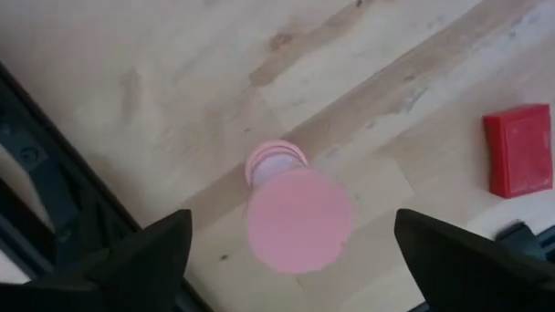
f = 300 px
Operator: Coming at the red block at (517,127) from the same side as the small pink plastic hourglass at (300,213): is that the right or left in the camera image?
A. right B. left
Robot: B
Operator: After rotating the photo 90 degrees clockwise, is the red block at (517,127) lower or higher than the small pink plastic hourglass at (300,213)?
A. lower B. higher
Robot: A
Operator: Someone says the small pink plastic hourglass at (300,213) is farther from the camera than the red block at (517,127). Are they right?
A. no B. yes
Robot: A
